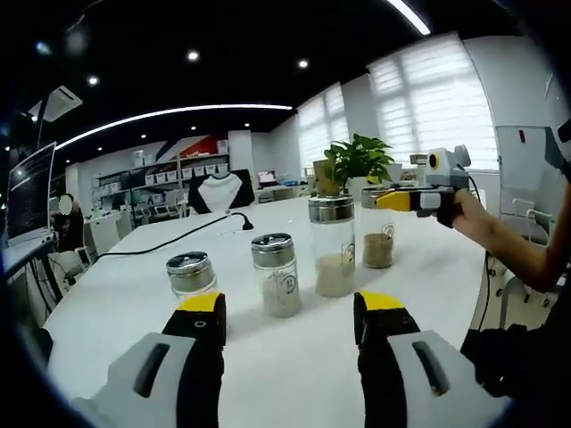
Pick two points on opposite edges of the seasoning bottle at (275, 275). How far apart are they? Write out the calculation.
Physical size ≈ 4.0 cm
Endpoints: (259, 278), (297, 273)
Size in the image = √((297 − 259)² + (278 − 273)²) = 38 px
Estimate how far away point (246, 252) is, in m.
0.400
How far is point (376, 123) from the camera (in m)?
2.380
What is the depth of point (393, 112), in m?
2.092
